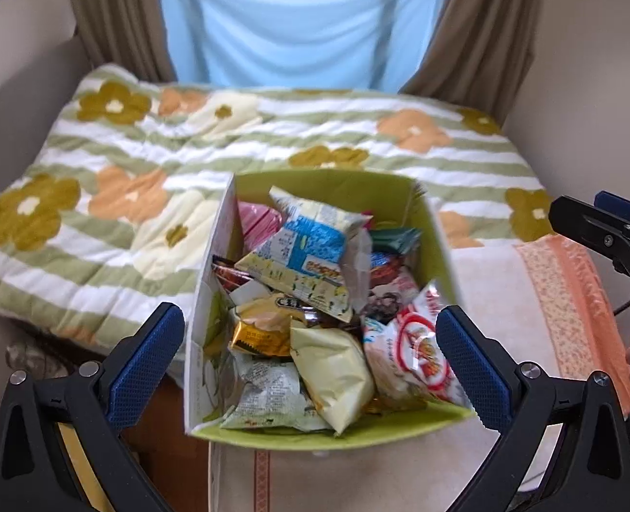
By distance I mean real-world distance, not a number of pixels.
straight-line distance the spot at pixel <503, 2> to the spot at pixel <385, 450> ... 160.1 cm.
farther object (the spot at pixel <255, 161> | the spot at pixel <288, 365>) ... The spot at pixel <255, 161>.
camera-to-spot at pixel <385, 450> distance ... 29.4 cm.
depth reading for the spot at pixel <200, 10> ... 96.0 cm.
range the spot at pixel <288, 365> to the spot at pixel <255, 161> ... 70.1 cm.
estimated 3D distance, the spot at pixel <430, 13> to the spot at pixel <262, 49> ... 86.2 cm.
